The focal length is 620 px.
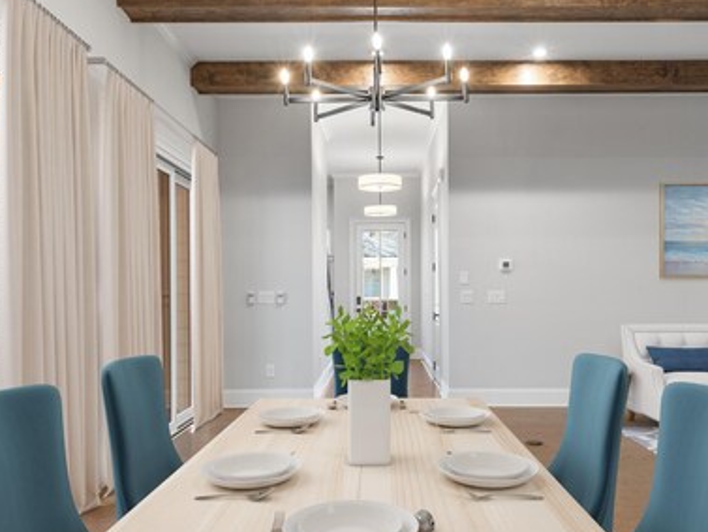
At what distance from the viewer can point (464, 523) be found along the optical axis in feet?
3.70

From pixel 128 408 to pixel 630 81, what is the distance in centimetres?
510

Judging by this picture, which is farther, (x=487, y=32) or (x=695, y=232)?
(x=695, y=232)

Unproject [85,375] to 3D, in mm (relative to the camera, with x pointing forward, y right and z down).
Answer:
(3179, -1349, 553)

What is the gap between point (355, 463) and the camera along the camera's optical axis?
4.99 ft

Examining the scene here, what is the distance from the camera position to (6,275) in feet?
8.50

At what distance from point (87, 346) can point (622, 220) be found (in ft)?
15.9

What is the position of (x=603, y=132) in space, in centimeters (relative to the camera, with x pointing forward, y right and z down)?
(595, 241, -128)

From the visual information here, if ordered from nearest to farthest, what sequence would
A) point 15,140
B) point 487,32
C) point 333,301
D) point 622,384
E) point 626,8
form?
1. point 622,384
2. point 15,140
3. point 626,8
4. point 487,32
5. point 333,301

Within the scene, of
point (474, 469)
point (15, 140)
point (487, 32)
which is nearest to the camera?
point (474, 469)

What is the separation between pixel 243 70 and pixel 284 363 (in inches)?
107

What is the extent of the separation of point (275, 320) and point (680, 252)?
395 centimetres

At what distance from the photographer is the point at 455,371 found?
19.5ft

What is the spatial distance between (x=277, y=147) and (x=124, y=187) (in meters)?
2.55

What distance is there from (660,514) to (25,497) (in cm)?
134

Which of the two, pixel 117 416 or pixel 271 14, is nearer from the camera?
pixel 117 416

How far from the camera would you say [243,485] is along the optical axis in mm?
1326

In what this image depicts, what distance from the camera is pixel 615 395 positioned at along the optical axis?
67.7 inches

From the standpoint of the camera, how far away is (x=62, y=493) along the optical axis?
4.55 feet

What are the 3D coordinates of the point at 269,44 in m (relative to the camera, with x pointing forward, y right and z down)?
(5.11, -0.67, -1.77)

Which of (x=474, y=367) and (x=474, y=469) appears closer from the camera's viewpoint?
(x=474, y=469)

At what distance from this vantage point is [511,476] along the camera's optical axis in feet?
4.36

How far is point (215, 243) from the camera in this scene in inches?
222
